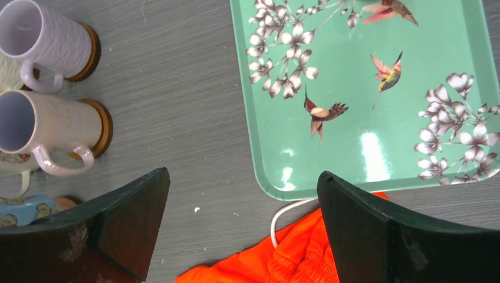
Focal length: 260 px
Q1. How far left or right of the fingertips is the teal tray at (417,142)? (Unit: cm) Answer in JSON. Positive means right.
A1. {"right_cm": 22.6}

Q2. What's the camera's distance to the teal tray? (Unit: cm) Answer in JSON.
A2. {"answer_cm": 32.9}

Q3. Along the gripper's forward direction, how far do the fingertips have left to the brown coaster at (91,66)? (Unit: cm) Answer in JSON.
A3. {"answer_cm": 31.1}

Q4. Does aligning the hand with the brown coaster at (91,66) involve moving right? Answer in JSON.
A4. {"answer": false}

